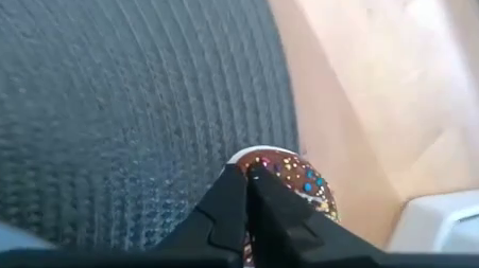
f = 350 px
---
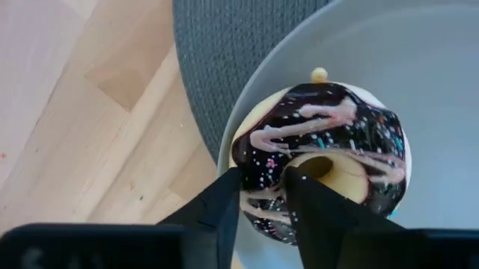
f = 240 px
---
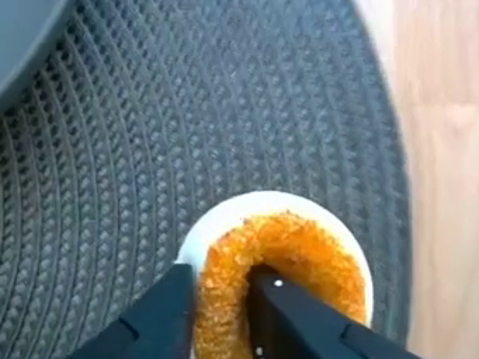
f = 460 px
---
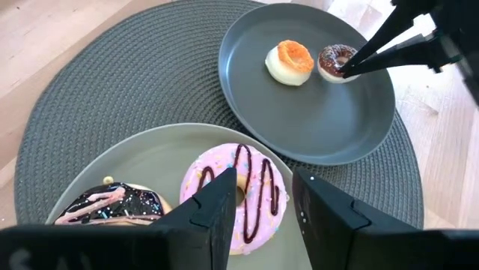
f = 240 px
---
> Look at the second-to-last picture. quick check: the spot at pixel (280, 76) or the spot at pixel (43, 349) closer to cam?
the spot at pixel (43, 349)
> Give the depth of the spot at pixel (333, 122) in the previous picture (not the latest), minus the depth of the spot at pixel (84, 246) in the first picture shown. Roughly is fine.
3 centimeters
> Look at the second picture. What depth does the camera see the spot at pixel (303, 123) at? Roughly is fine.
about 10 centimeters
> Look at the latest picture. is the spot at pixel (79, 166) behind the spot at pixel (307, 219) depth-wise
yep
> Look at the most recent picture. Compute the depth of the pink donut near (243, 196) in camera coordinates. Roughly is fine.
about 19 centimeters
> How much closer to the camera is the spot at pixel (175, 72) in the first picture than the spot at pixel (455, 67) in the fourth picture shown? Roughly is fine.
23 centimeters
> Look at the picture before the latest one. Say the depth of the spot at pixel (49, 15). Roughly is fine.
about 13 centimeters
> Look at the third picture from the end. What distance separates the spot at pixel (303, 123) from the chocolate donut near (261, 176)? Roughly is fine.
about 3 centimeters
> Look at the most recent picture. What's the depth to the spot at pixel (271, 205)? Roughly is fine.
about 19 centimeters
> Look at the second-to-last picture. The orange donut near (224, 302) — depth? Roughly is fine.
about 10 centimeters
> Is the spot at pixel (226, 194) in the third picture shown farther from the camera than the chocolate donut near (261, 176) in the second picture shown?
yep
